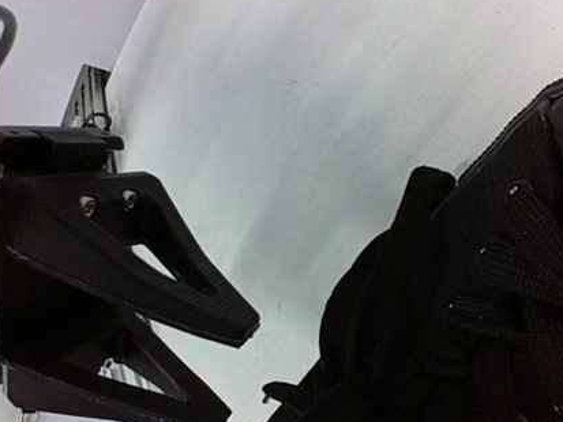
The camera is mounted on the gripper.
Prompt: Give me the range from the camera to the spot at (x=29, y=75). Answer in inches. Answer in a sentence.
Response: The distance from the camera to the spot at (x=29, y=75) is 21.5 inches.

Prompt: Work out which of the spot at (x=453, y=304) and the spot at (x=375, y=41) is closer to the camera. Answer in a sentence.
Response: Of the spot at (x=453, y=304) and the spot at (x=375, y=41), nearest the camera position is the spot at (x=453, y=304).

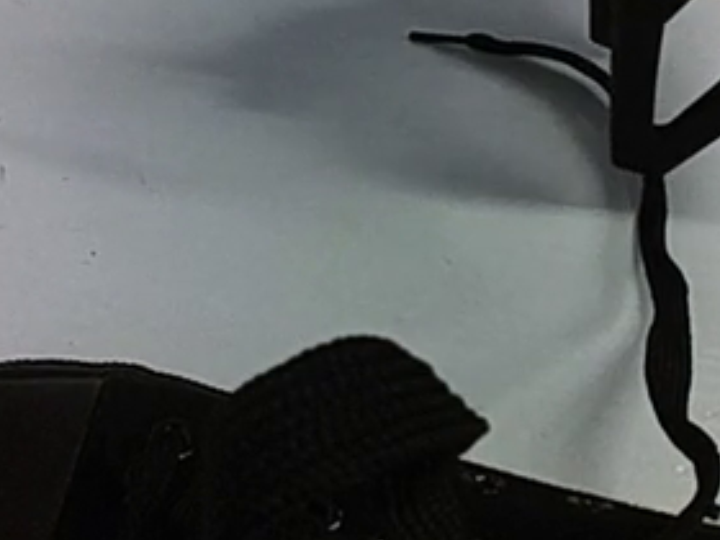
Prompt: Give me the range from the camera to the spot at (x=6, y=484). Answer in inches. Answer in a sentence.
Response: The distance from the camera to the spot at (x=6, y=484) is 6.6 inches.

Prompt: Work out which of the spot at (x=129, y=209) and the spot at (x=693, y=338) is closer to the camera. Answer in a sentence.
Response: Of the spot at (x=129, y=209) and the spot at (x=693, y=338), nearest the camera position is the spot at (x=693, y=338).

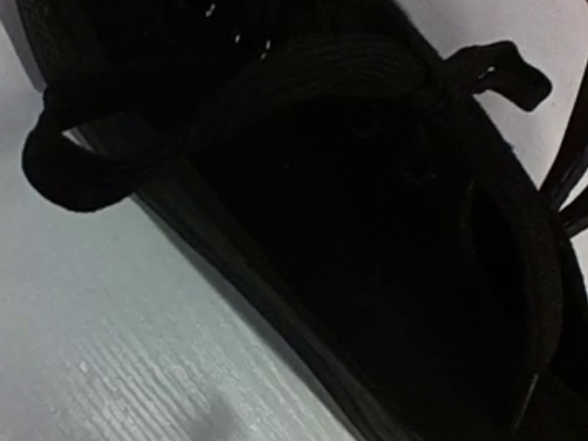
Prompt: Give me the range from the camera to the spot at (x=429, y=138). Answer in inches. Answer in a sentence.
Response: The distance from the camera to the spot at (x=429, y=138) is 4.8 inches.

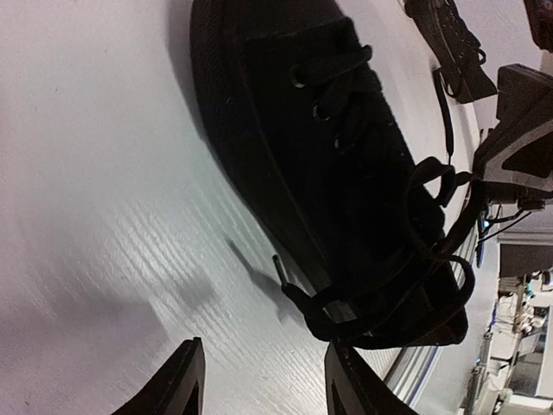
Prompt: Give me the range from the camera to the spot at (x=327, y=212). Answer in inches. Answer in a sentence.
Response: The distance from the camera to the spot at (x=327, y=212) is 4.7 inches.

